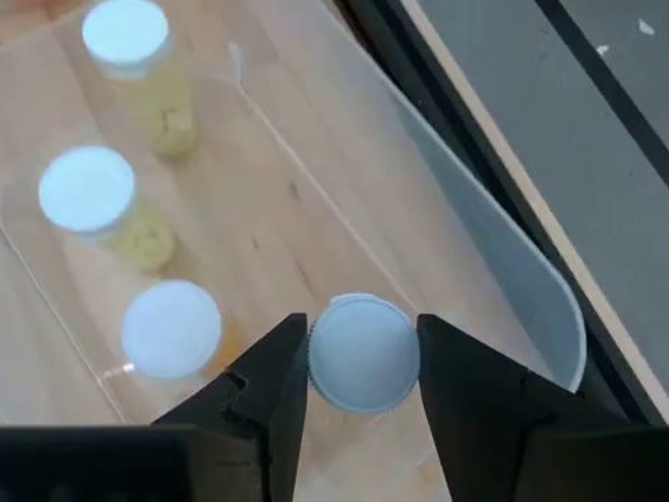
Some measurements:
> Is the distance from the camera to point x=172, y=227 greater than the distance to point x=282, y=342?
yes
> What's the extra depth of point x=368, y=219 beyond point x=276, y=384?
133 mm
> What is the depth value of point x=227, y=133?
207 mm
